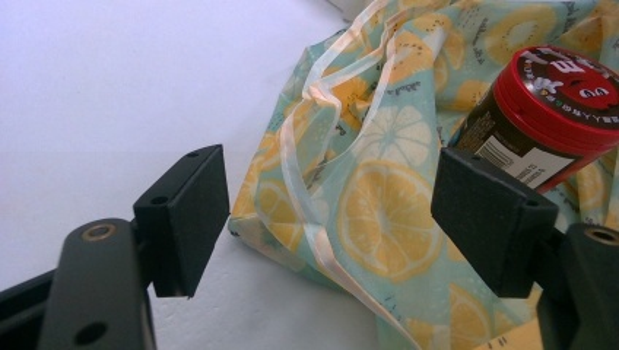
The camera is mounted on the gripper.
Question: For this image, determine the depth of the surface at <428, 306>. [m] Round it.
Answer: About 0.12 m

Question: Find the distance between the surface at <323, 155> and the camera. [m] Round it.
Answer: About 0.15 m

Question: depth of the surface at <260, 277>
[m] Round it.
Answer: About 0.16 m

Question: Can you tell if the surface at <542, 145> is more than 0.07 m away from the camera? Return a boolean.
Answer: True

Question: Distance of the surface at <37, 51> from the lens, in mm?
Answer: About 230 mm

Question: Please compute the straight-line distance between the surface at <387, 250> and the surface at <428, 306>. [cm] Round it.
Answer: About 3 cm

